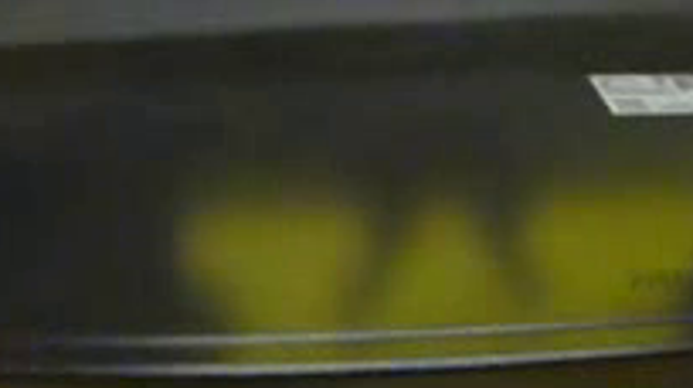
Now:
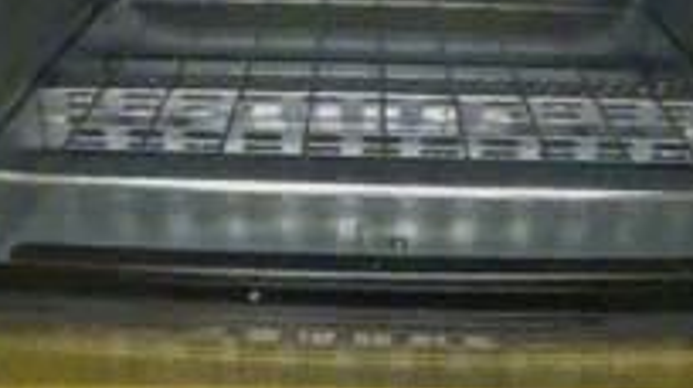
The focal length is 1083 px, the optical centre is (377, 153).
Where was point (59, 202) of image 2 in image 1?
out of view
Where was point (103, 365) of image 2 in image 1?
out of view
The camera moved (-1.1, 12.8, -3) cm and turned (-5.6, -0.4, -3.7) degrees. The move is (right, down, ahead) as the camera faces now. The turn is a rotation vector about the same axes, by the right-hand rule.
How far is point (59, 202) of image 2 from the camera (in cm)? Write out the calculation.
In image 1: out of view, so can't triangulate
Depth by eye ≈ 30.8 cm
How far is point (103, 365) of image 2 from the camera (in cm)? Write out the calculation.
In image 1: out of view, so can't triangulate
Depth by eye ≈ 30.3 cm
